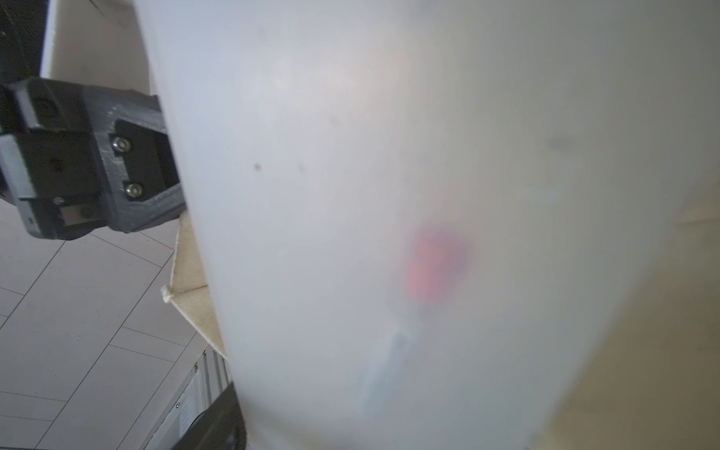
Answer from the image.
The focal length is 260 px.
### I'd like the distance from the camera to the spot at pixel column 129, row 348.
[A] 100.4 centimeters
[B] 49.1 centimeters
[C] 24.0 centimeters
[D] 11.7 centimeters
B

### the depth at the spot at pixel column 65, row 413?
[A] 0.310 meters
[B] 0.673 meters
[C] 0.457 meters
C

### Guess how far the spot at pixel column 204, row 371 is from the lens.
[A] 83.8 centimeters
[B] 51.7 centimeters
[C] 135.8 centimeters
B

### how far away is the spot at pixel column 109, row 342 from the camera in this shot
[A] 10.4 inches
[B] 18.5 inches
B

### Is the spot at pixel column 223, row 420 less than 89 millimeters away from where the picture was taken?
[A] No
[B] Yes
B

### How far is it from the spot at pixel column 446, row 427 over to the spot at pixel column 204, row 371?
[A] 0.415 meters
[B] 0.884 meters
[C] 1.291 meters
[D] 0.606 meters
D

